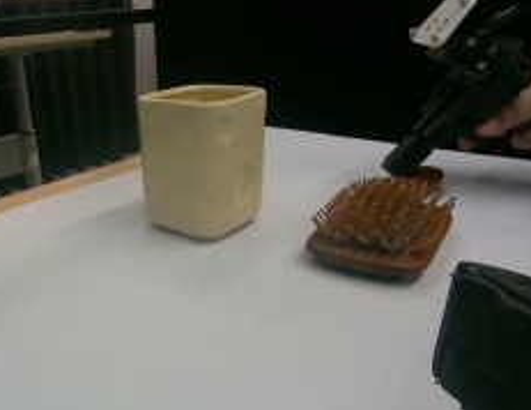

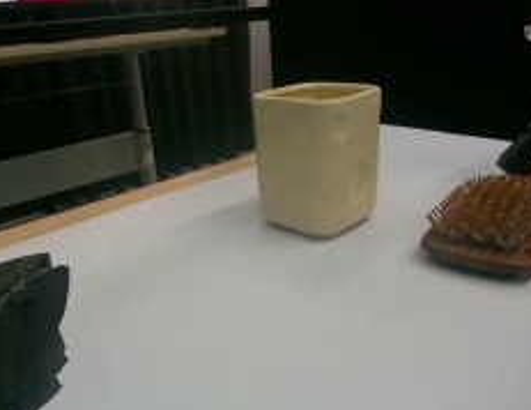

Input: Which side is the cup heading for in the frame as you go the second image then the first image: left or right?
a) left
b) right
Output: a
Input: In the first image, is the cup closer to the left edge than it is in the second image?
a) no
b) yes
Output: b
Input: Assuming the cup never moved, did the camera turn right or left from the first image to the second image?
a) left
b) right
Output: a
